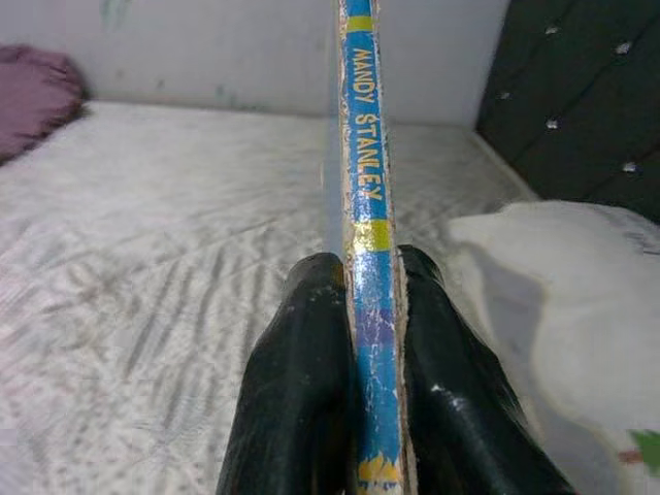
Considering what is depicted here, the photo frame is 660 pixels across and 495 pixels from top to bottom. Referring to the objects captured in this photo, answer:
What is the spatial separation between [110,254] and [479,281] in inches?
23.16

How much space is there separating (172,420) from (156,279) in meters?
0.253

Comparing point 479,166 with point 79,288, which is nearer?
point 79,288

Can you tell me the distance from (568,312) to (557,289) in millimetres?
40

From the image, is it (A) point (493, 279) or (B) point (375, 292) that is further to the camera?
(A) point (493, 279)

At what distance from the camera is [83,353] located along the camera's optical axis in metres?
0.523

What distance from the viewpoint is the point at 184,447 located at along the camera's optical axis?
0.436 meters

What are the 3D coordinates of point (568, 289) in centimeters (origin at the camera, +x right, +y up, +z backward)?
(28.2, -5.1, -50.0)

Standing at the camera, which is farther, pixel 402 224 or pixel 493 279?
pixel 402 224

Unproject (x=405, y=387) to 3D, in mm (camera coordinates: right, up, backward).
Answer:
(11, -21, -64)

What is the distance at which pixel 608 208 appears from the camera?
63.7cm

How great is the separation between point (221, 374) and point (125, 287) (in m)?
0.230

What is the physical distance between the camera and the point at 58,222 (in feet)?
2.469

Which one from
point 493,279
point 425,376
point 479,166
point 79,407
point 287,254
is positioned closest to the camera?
point 425,376

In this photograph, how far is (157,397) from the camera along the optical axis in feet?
1.576

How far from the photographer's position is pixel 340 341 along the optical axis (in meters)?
0.065

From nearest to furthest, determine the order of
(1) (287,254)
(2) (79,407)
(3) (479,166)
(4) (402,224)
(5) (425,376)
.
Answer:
1. (5) (425,376)
2. (2) (79,407)
3. (1) (287,254)
4. (4) (402,224)
5. (3) (479,166)

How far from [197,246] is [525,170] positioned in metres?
0.810

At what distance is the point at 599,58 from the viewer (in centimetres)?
82.0

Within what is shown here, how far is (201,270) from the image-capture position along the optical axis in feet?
2.212

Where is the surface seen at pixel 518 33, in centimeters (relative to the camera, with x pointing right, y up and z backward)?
(49.6, 57.0, -111.8)

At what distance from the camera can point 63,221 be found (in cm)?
75.7

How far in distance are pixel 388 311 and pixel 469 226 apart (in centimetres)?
66.9
